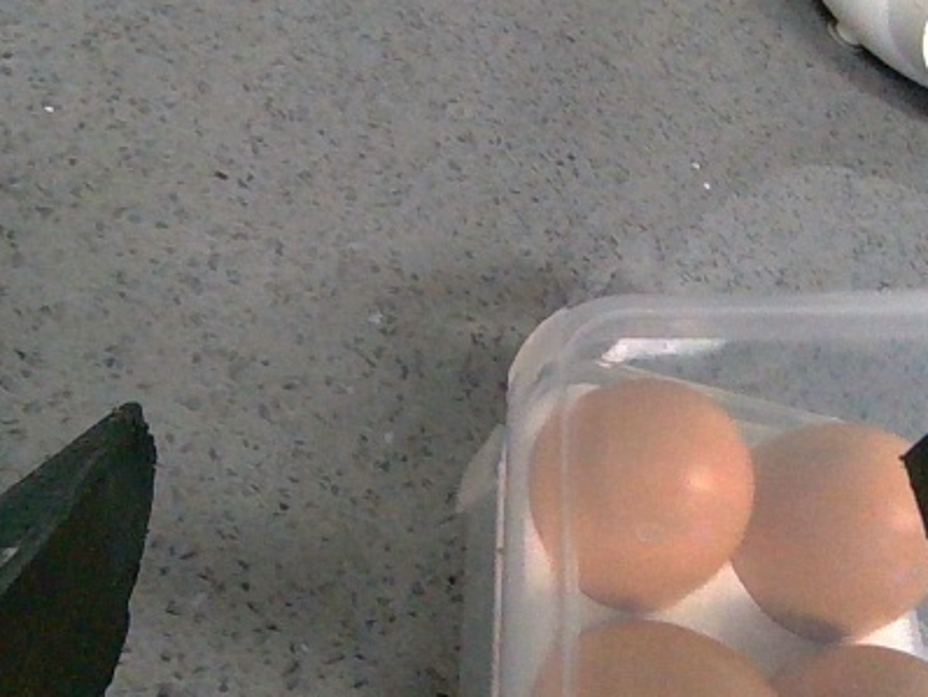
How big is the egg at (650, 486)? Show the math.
True size ≈ 4.0 cm
Edges: (543, 540), (742, 441)
Size in the image = √((742 - 543)² + (540 - 441)²) = 222 px
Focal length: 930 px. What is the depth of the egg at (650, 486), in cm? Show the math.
Distance from the camera = focal length × true size / size in the image = 930 × 4.0 / 222 = 16.8 cm
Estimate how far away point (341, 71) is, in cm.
27.9
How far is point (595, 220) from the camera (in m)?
0.282
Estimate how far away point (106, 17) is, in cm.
25.7
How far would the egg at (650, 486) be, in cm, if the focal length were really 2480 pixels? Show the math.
Distance from the camera = focal length × true size / size in the image = 2480 × 4.0 / 222 = 44.7 cm
